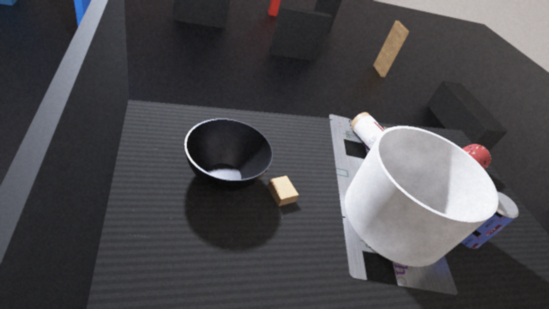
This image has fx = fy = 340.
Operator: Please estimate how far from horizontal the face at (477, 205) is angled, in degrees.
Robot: 89
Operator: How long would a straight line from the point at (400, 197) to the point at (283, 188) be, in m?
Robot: 0.23
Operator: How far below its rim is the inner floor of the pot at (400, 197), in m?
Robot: 0.15
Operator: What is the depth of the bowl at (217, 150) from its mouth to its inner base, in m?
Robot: 0.08
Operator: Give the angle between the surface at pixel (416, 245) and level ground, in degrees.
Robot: 89
